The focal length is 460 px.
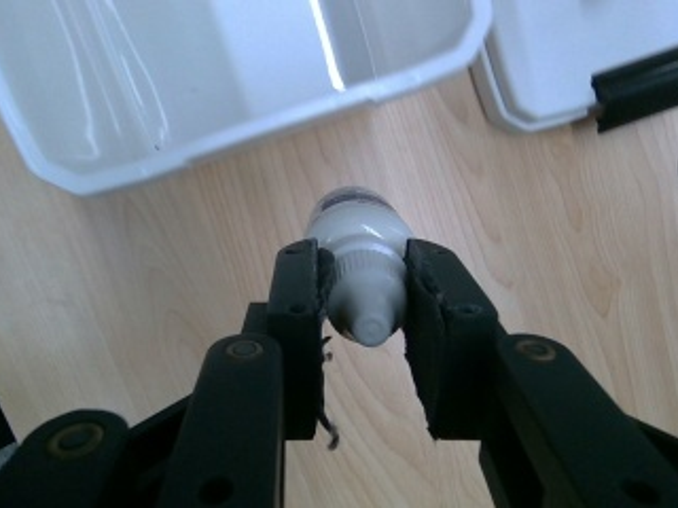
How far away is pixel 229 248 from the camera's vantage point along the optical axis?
0.295m

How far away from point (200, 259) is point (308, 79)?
0.133 m

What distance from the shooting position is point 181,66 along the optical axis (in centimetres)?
27.5

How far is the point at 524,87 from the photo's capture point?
27.5 centimetres

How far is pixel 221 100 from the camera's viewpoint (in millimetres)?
281

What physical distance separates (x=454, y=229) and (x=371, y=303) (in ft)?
0.756

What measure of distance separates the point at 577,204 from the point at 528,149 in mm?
53

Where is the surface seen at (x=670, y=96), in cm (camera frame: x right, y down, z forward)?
(20.6, -9.8, 29.1)

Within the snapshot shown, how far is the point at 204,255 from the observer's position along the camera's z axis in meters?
0.293

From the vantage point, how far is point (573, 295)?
32.9 centimetres

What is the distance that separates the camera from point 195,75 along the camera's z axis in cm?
27.7

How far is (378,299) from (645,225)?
0.315 m

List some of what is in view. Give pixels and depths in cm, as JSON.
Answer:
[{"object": "small white plastic bottle", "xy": [359, 255], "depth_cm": 10.6}]

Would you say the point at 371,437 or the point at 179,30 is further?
the point at 371,437

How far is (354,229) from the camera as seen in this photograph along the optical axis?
0.119 m

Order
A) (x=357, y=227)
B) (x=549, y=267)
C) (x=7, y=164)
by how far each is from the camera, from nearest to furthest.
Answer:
(x=357, y=227), (x=7, y=164), (x=549, y=267)

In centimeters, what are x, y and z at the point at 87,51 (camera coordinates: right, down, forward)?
(-14.9, -12.0, 26.6)
